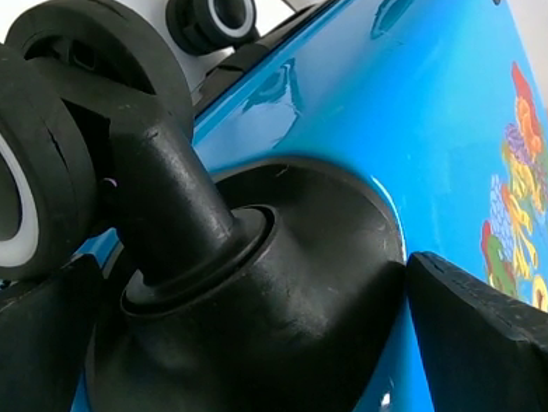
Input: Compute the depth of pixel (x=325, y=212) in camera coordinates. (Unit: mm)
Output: About 148 millimetres.
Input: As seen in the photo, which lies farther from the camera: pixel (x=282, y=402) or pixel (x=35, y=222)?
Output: Pixel (x=282, y=402).
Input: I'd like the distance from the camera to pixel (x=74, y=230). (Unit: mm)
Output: About 103 millimetres.
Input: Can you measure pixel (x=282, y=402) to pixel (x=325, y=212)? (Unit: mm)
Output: About 51 millimetres.
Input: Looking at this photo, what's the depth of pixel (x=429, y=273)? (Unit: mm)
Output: About 128 millimetres.
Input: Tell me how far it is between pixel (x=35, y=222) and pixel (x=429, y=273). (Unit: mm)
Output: About 86 millimetres.
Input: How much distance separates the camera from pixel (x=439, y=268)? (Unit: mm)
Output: About 128 millimetres.
